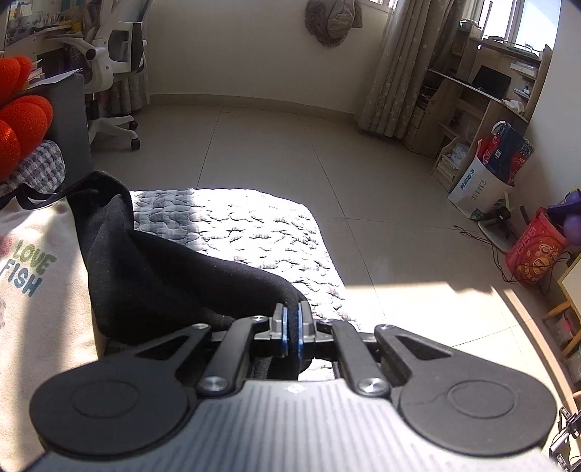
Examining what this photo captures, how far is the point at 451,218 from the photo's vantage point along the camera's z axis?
125.9cm

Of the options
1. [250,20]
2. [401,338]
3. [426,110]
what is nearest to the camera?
[401,338]

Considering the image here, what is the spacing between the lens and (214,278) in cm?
16.8

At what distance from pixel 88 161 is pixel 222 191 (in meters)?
0.678

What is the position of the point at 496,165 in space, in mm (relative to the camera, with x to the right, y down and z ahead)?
(1046, -389, 1060)

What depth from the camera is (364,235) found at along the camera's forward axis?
1.005m

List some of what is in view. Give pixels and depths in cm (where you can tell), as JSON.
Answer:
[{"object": "office chair", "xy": [112, 69], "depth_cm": 77.4}, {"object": "shirt", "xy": [36, 275]}, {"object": "tiled floor", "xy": [326, 163], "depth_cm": 138.8}]

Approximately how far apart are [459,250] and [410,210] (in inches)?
12.23

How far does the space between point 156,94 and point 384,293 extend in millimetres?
2025

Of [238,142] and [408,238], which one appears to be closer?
[408,238]

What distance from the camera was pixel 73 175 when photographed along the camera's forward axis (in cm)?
59.4

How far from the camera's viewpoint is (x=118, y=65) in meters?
0.809

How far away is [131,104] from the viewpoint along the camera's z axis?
4.734 ft

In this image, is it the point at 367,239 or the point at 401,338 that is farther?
the point at 367,239

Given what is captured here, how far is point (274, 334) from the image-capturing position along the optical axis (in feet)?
0.309

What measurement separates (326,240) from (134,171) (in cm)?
88.4

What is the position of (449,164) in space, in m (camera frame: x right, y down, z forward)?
(1.011, -0.500, 1.491)

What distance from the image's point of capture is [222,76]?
1.680 metres
